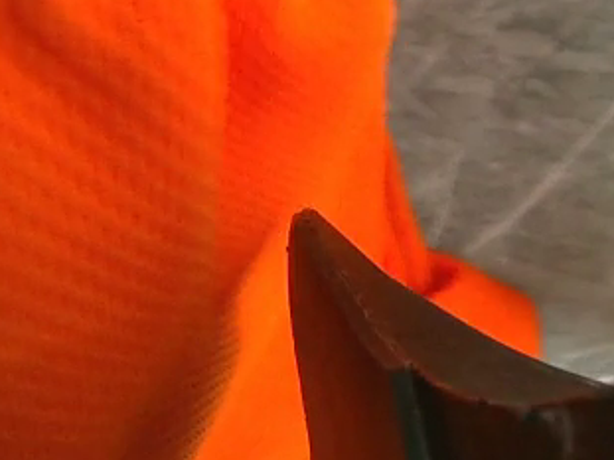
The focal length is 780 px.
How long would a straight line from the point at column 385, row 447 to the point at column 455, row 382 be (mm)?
9 millimeters
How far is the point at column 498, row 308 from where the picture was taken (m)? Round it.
0.37 meters
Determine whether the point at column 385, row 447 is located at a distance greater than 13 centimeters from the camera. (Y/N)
N
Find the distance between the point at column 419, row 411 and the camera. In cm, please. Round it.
6 centimeters
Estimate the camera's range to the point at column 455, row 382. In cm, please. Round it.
7 centimeters
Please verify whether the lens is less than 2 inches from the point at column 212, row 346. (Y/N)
N
